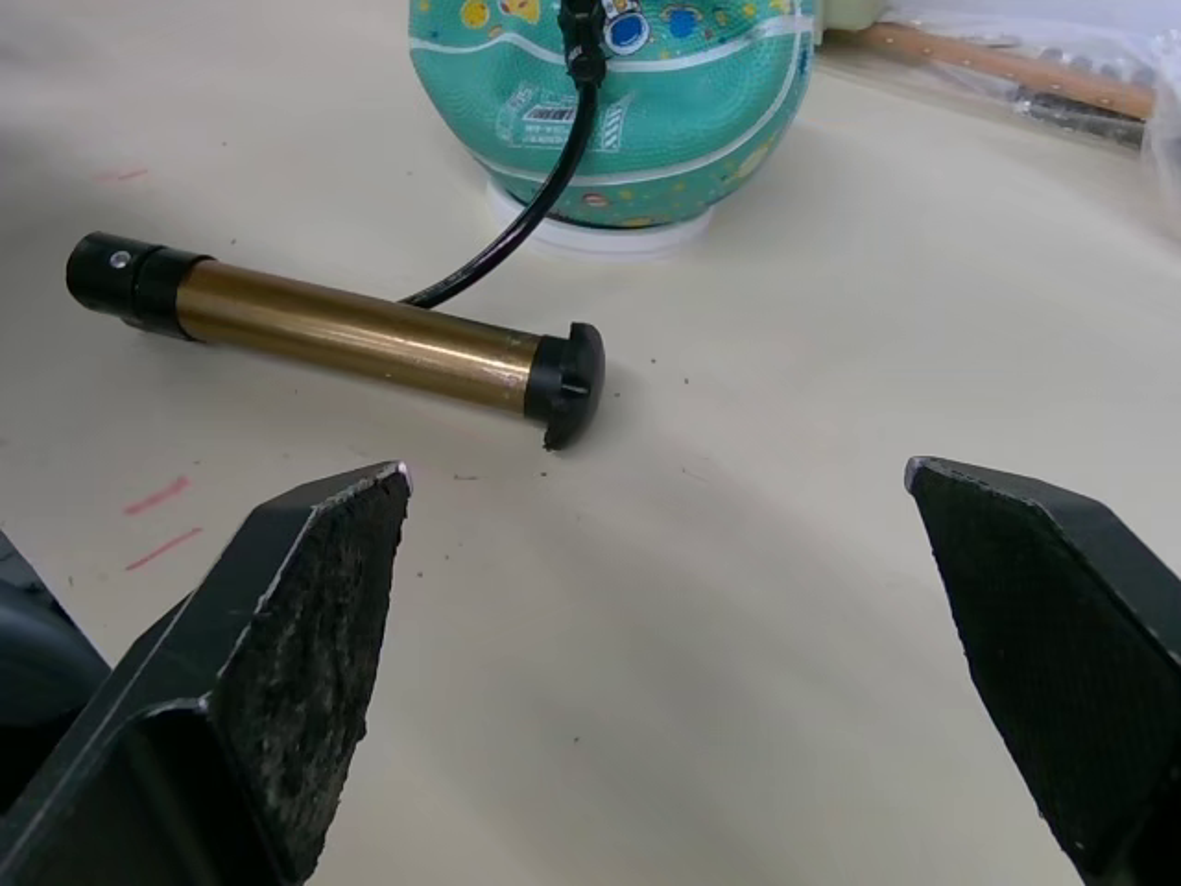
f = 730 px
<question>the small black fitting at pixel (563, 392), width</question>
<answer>0.025 m</answer>
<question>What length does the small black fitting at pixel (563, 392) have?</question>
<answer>0.044 m</answer>
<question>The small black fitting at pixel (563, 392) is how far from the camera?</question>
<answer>0.239 m</answer>
